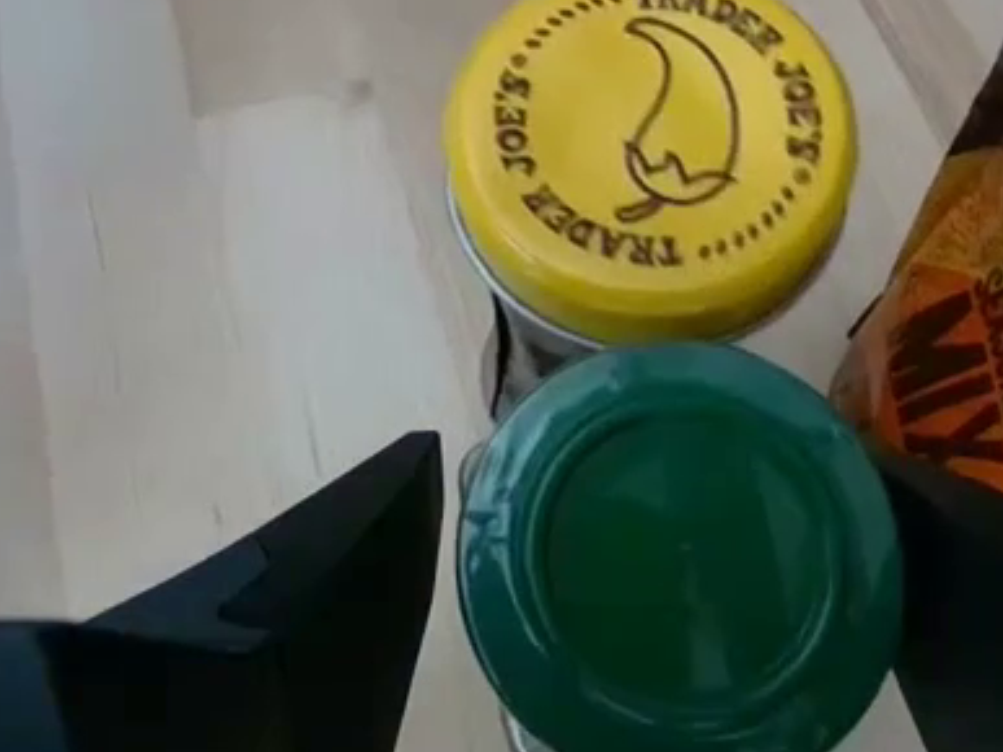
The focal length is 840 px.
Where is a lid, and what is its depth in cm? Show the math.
Position in the image: (651, 136)
Edges: (447, 152), (853, 152)
Apparent span = 853 - 447 = 406 px
Actual span ~ 4.5 cm
Distance = focal length * actual span / apparent span = 840 * 4.5 / 406 = 9.3 cm
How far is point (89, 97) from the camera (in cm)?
21.8
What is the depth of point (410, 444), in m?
0.103
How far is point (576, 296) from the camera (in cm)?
8.8
